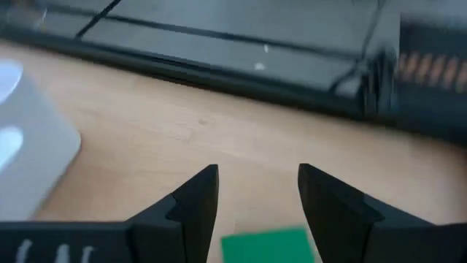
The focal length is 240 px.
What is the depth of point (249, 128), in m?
0.205
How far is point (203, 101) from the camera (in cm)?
22.7
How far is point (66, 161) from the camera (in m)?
0.194
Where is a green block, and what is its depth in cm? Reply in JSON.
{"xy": [266, 247], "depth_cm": 15.5}
